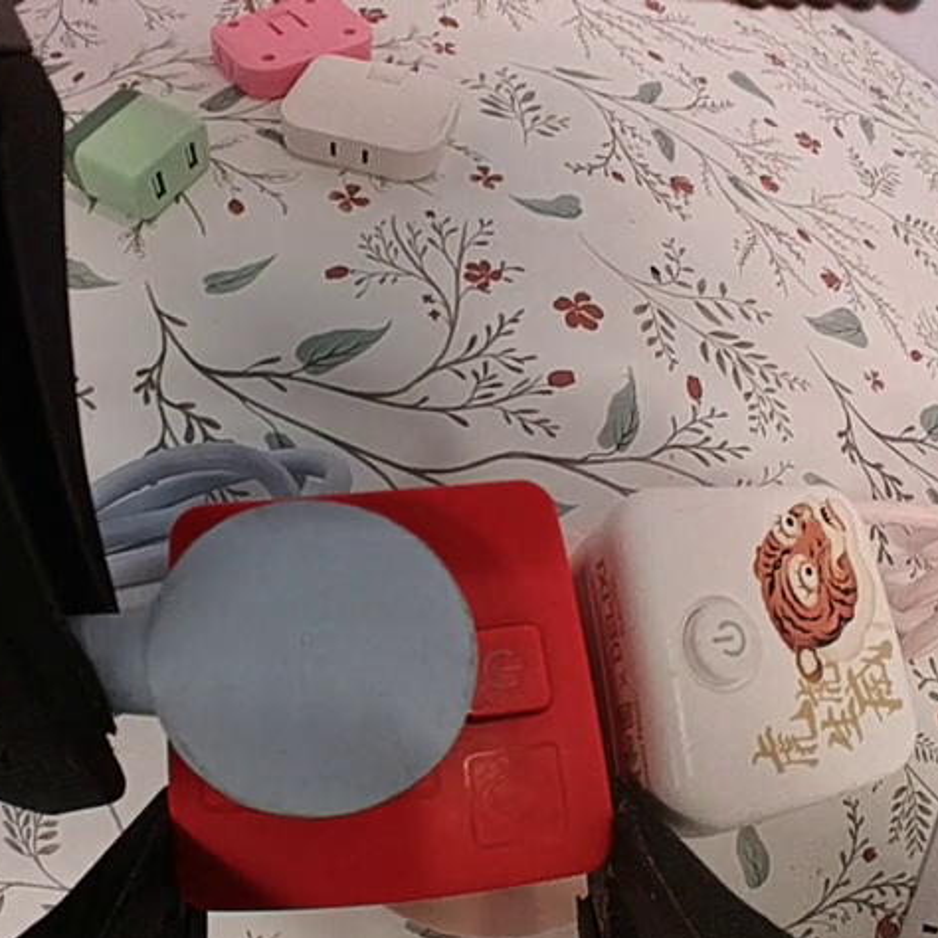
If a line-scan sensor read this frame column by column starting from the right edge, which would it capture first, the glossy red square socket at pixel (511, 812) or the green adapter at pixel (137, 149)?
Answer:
the glossy red square socket
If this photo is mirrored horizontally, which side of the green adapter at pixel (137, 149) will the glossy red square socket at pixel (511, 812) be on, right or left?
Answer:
left
